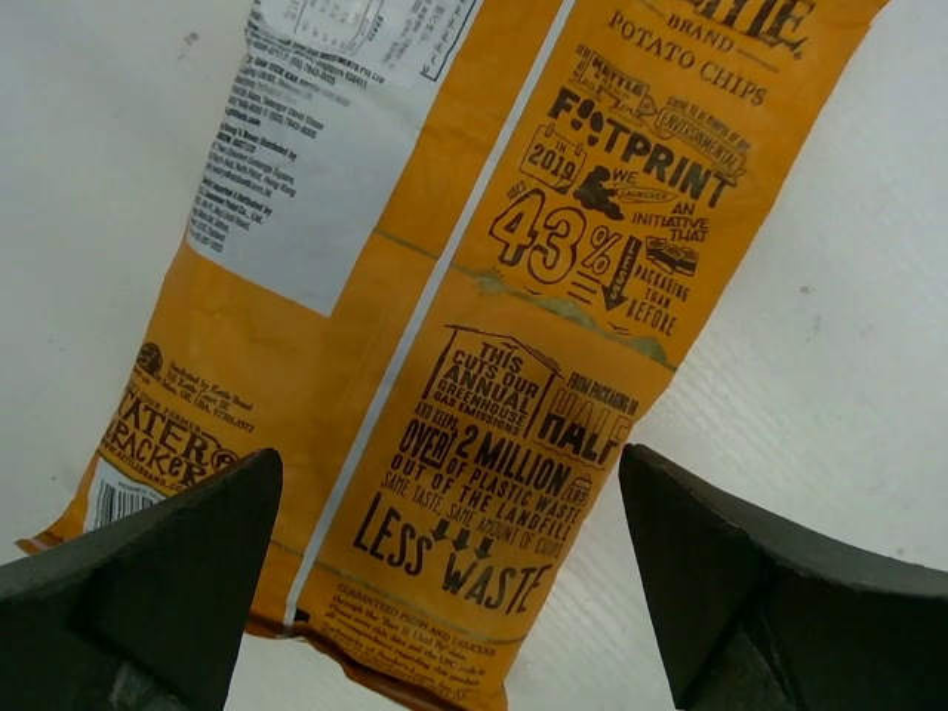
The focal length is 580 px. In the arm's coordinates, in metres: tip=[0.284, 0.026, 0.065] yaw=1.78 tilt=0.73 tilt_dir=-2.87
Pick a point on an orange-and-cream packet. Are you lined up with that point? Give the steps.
Orange-and-cream packet: pixel (479, 214)
Going straight down, the gripper lands at: (458, 437)
Offset right in the image ≈ 0.005 m
Offset up in the image ≈ 0.063 m
Image right, in the arm's axes = (cos(yaw), sin(yaw)) = (cos(1.78), sin(1.78)) = (-0.208, 0.978)
Image up, in the arm's axes = (-sin(yaw), cos(yaw)) = (-0.978, -0.208)
Move = offset right * image right + offset up * image up = 0.005 * (-0.208, 0.978) + 0.063 * (-0.978, -0.208) = (-0.063, -0.008) m
Goal = tip + move = (0.284, 0.026) + (-0.063, -0.008) = (0.221, 0.018) m
Distance to move = sqrt((-0.063)^2 + (-0.008)^2) = 0.064 m
Lined up (within 0.02 m)? 0.064 >= 0.02, so no
